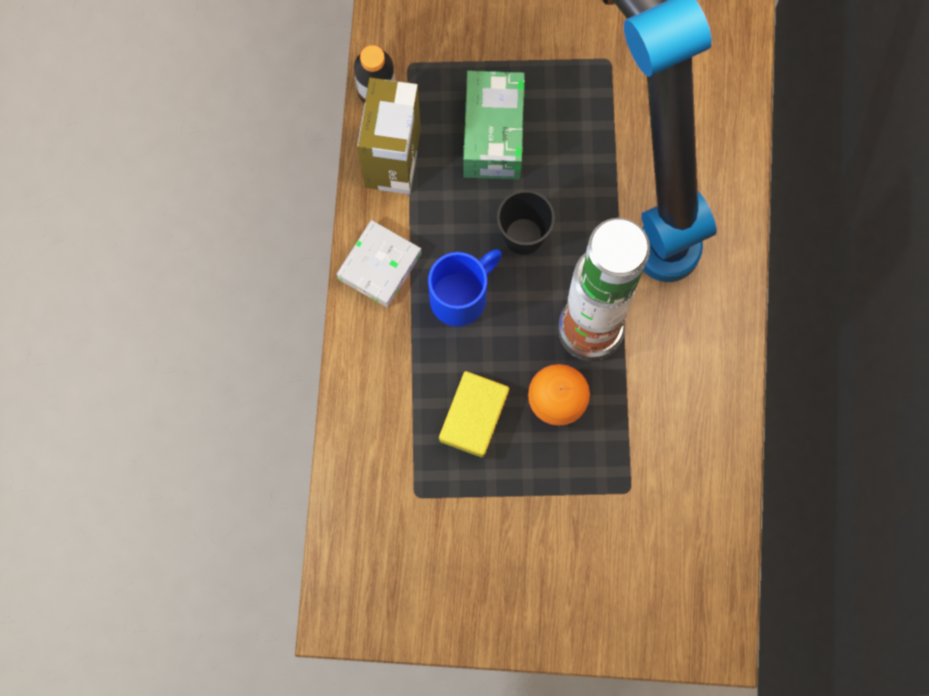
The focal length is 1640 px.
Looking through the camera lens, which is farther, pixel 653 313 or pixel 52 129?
pixel 52 129

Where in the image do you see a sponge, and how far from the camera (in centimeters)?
[474,414], 207.9 centimeters

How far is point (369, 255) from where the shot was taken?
83.90 inches

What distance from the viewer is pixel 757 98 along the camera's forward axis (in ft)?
7.250

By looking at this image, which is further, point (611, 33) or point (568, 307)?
point (611, 33)

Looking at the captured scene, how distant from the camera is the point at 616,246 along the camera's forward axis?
176.8 centimetres

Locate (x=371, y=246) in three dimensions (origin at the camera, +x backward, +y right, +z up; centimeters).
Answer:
(-213.4, -12.1, 13.2)

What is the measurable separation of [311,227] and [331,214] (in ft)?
0.134

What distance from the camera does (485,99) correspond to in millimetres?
2133

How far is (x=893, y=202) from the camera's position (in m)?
1.953

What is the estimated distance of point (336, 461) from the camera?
2096mm

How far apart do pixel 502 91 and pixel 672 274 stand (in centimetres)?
32.5

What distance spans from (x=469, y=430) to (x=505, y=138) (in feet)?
1.251

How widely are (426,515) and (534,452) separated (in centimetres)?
15.9

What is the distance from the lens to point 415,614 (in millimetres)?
2051

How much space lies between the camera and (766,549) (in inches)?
104.54

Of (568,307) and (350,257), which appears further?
(350,257)

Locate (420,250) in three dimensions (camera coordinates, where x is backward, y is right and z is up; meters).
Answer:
(-2.139, -0.057, 0.127)
